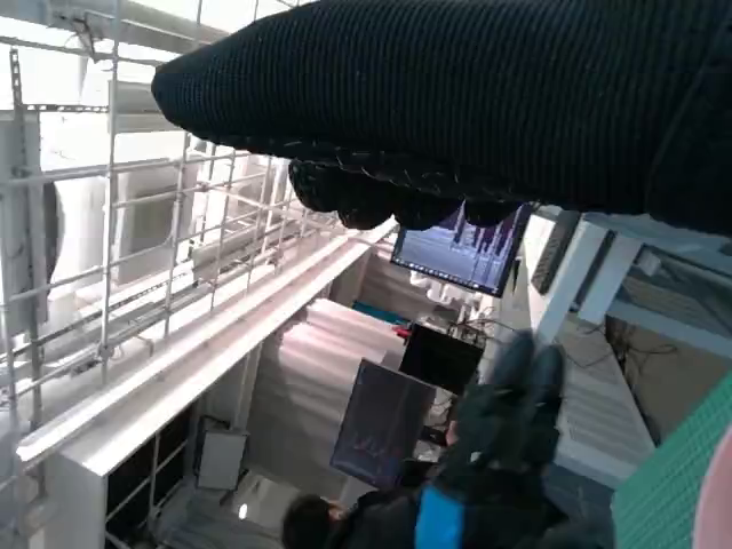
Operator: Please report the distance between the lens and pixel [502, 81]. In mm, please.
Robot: 65 millimetres.
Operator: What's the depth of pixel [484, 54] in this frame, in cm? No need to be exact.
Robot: 7 centimetres.
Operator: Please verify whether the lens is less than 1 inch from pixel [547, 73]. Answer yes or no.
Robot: No.
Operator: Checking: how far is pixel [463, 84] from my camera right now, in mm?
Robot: 67 millimetres.
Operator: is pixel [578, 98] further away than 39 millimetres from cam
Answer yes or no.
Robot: Yes.
